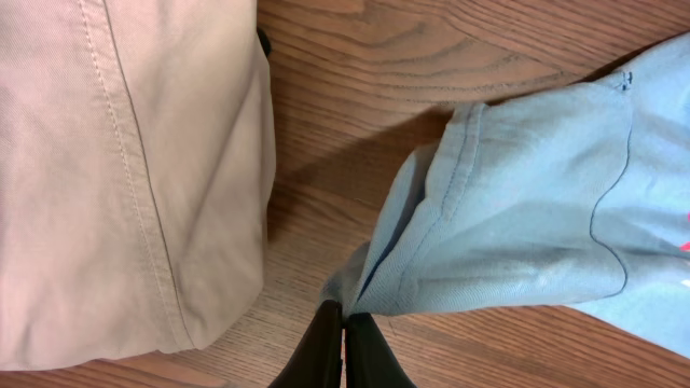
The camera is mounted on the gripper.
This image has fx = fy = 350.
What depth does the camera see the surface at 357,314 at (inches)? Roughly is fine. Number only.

3

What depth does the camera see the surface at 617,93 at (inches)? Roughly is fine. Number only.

8

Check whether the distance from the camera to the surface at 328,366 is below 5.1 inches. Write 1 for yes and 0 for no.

1

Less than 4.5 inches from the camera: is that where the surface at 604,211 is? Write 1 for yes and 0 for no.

0

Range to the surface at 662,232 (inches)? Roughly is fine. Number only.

9

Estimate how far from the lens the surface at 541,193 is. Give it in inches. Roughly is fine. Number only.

9

